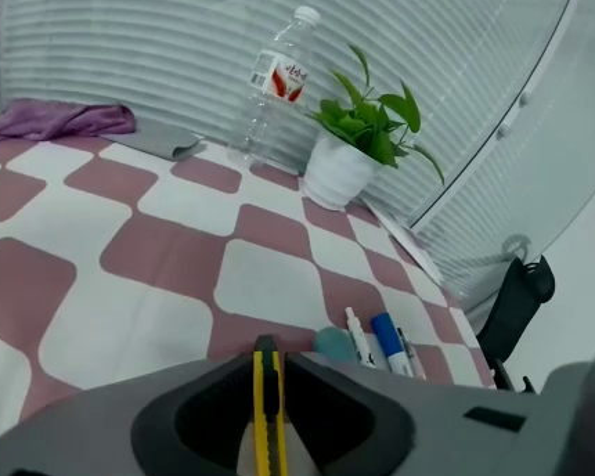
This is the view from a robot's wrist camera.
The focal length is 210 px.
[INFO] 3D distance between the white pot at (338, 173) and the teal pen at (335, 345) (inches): 9
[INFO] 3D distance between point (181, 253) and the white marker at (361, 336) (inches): 6
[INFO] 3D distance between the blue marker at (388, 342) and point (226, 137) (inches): 16
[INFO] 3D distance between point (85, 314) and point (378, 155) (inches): 13
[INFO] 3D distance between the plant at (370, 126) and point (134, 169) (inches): 11
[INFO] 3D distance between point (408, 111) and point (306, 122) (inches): 7
